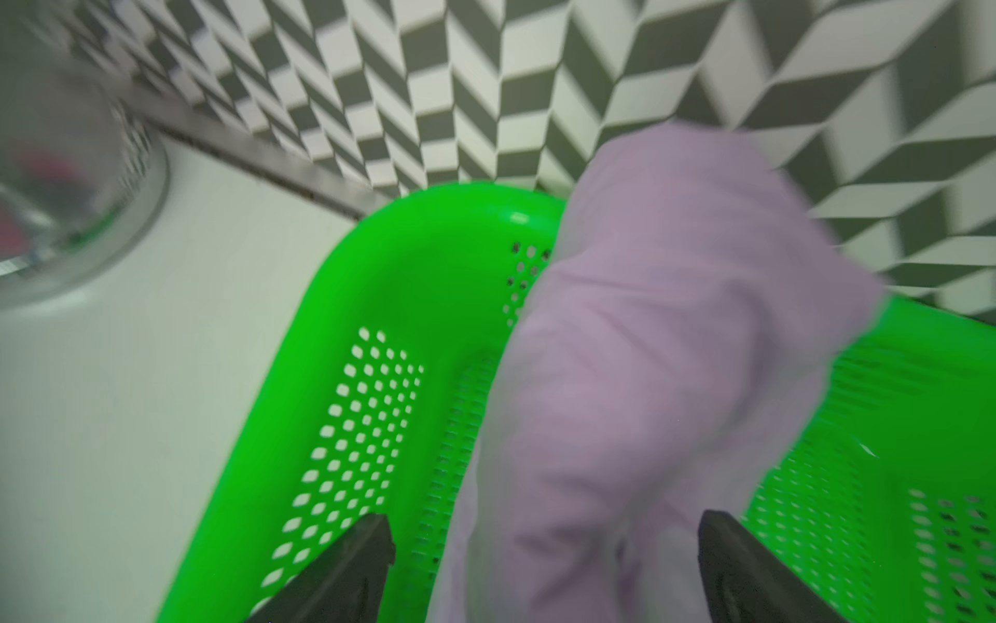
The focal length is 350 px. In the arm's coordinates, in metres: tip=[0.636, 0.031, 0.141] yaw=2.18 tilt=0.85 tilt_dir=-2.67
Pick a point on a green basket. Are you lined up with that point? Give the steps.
Green basket: at (873, 507)
Going straight down, the gripper lands at: (486, 492)
Gap right in the picture ~ 0.254 m
Gap up in the picture ~ -0.008 m
Picture right, in the arm's axes = (cos(yaw), sin(yaw)) = (cos(2.18), sin(2.18)) = (-0.572, 0.820)
Picture up, in the arm's axes = (-sin(yaw), cos(yaw)) = (-0.820, -0.572)
Move = gap right * picture right + gap up * picture up = 0.254 * (-0.572, 0.820) + (-0.008) * (-0.820, -0.572) = (-0.139, 0.213) m
Goal = tip + move = (0.636, 0.031) + (-0.139, 0.213) = (0.497, 0.244) m
Distance to move = sqrt((-0.139)**2 + 0.213**2) = 0.254 m
Lined up (within 0.02 m)? 0.254 >= 0.02, so no
